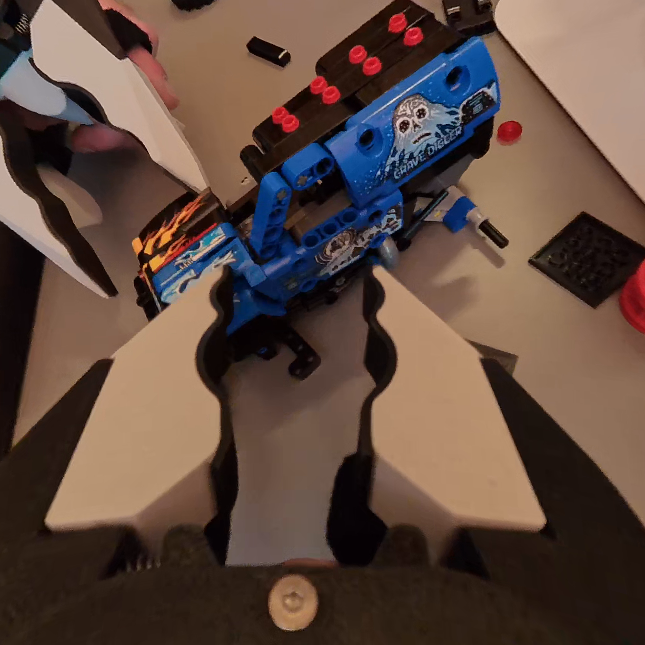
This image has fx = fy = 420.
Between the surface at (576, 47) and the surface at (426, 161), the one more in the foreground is the surface at (426, 161).
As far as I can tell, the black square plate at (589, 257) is 18.5 cm from the camera.
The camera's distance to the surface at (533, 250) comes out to 19.2 cm.
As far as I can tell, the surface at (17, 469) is 6.6 cm from the camera.
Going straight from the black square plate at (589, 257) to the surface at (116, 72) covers 21.1 cm.
